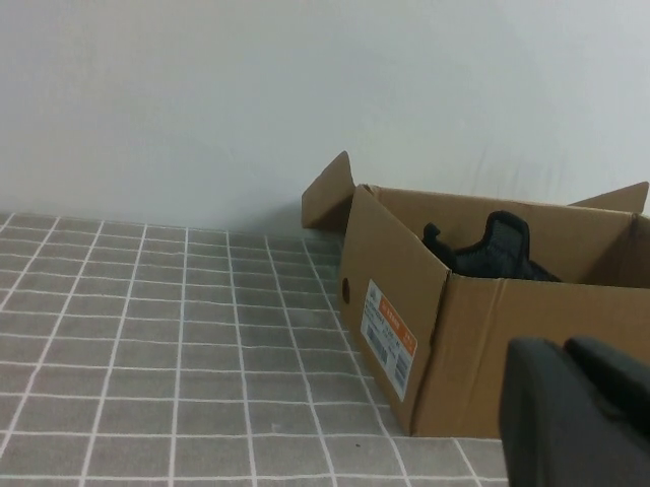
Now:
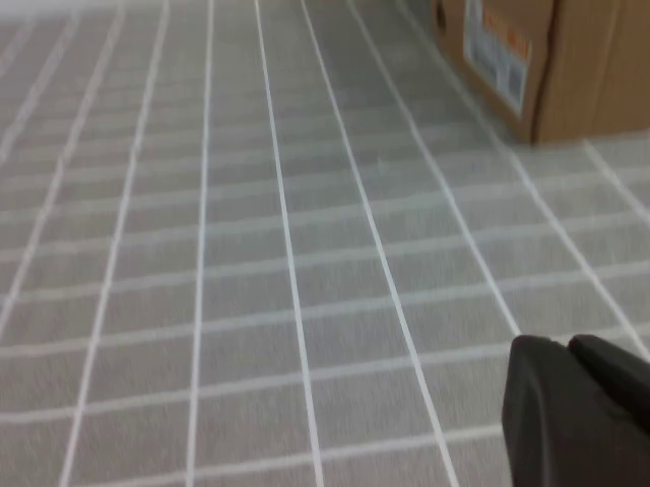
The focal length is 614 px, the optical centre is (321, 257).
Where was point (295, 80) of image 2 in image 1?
[208, 327]
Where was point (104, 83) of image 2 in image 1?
[20, 297]
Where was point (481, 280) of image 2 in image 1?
out of view
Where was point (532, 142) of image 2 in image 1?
[411, 433]
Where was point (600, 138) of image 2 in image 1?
[469, 438]
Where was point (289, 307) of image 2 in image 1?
out of view
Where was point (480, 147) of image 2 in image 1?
[366, 428]
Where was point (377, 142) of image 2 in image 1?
[274, 405]
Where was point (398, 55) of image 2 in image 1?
[305, 319]
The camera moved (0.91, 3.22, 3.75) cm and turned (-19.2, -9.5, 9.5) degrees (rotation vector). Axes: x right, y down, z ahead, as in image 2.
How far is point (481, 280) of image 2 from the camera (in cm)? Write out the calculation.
In image 1: out of view, so can't triangulate
Estimated depth ≈ 31.4 cm
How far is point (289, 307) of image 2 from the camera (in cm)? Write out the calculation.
In image 1: out of view, so can't triangulate
Estimated depth ≈ 31.0 cm
